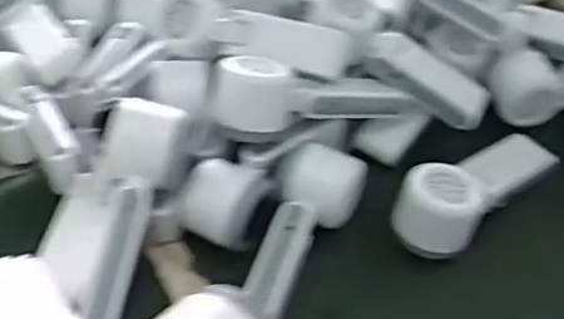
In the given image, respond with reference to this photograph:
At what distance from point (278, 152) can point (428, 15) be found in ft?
0.772

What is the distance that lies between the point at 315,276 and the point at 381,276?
0.166 feet

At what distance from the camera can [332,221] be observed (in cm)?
55.9

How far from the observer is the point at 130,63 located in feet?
2.073

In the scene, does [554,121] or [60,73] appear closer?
[60,73]

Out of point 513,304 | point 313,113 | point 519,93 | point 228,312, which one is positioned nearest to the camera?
point 228,312

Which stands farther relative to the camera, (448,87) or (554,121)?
(554,121)

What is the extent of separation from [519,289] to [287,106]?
22.2cm

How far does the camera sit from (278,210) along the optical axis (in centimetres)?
53.0

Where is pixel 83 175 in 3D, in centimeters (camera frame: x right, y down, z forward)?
(-15.1, 1.2, 55.1)

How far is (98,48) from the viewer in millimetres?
650

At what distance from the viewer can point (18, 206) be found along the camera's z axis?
1.802 ft

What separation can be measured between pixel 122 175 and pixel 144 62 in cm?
16.2

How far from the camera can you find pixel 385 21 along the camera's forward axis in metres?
0.626

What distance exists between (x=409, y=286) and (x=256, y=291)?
127 millimetres

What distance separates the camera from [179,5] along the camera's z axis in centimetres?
61.2

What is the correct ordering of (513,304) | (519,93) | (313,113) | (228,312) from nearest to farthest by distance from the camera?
(228,312), (513,304), (313,113), (519,93)

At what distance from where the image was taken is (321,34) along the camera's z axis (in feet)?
1.954

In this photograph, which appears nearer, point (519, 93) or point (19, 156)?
point (19, 156)

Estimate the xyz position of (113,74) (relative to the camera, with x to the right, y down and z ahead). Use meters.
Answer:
(-0.145, -0.073, 0.623)

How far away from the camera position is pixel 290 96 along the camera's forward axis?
22.44 inches

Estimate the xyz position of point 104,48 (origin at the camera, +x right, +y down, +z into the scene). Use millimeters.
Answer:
(-159, -99, 650)

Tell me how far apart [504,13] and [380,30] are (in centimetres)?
13.9
